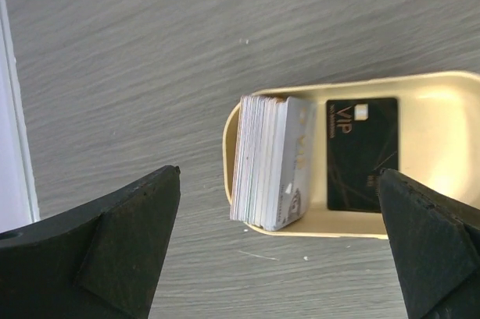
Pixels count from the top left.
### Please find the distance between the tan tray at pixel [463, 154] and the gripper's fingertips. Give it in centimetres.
15

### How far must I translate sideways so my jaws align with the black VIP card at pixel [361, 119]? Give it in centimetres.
right by 6

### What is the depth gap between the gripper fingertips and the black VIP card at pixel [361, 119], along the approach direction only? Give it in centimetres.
9

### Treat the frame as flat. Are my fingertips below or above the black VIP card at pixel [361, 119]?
below

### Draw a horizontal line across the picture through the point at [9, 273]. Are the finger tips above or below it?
above

